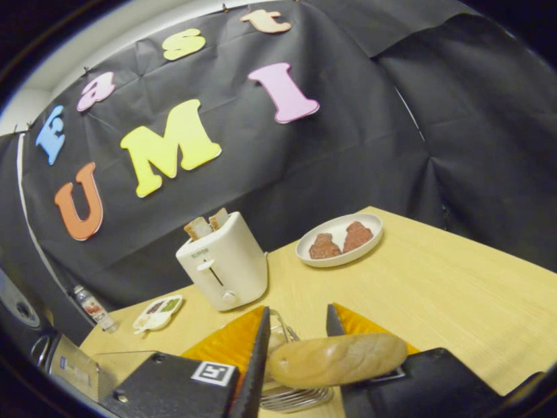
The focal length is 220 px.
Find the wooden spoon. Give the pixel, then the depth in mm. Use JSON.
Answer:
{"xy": [337, 361], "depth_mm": 50}

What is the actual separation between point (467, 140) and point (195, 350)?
855mm

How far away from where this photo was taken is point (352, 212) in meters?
0.70

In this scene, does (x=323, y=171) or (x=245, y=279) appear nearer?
(x=245, y=279)

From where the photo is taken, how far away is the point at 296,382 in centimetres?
4.9

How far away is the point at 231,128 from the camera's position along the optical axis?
27.05 inches

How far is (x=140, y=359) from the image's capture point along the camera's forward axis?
259 millimetres

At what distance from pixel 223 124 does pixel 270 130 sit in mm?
172

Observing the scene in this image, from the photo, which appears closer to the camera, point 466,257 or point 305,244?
point 466,257

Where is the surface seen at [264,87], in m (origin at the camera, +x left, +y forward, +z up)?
(0.061, 0.673, 0.500)

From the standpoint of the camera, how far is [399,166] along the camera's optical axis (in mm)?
691

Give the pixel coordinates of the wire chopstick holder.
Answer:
(294, 396)

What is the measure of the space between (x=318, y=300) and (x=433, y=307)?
17.0 centimetres

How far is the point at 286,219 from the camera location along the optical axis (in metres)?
0.70

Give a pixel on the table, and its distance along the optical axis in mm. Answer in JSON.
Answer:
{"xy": [466, 292], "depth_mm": 161}

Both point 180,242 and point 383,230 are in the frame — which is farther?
point 180,242

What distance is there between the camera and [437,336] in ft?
0.44

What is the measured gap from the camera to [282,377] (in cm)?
5.2

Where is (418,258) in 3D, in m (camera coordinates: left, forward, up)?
(-0.215, 0.275, -0.084)

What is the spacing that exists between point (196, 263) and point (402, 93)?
0.94 metres
